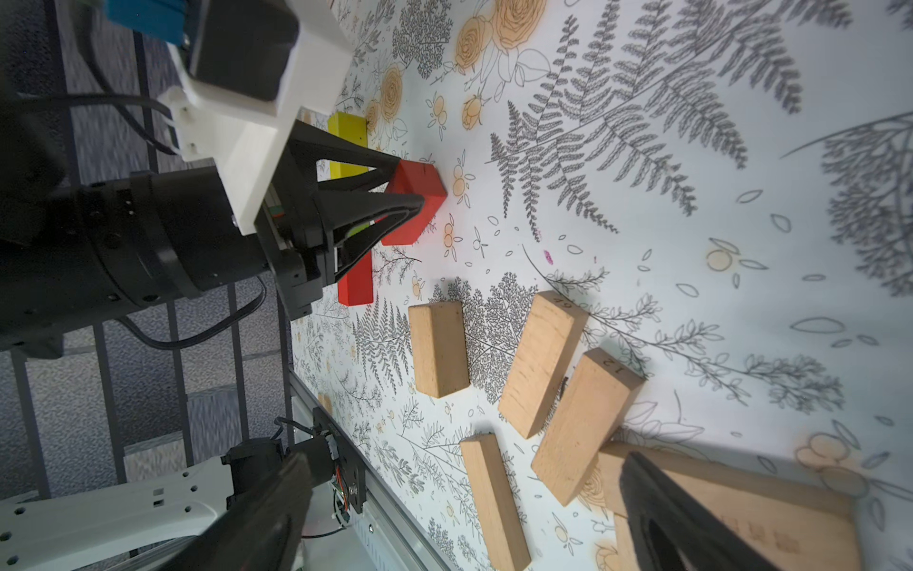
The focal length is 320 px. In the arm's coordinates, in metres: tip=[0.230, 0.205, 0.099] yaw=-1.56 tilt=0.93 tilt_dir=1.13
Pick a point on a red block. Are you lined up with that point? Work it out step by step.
Red block: pixel (430, 184)
Where the gripper would land if lowered vertically: (595, 396)
Error right in the picture: about -0.129 m
Error up in the picture: about 0.104 m
Picture right, in the arm's axes = (cos(yaw), sin(yaw)) = (cos(-1.56), sin(-1.56)) = (0.011, -1.000)
Picture up, in the arm's axes = (-sin(yaw), cos(yaw)) = (1.000, 0.011)
Move = error right * picture right + error up * picture up = -0.129 * (0.011, -1.000) + 0.104 * (1.000, 0.011) = (0.103, 0.130) m
New position = tip + move = (0.230, 0.205) + (0.103, 0.130) = (0.333, 0.335) m
Distance to move = sqrt(0.103^2 + 0.130^2) = 0.166 m
Lined up (within 0.02 m)? 0.166 >= 0.02, so no
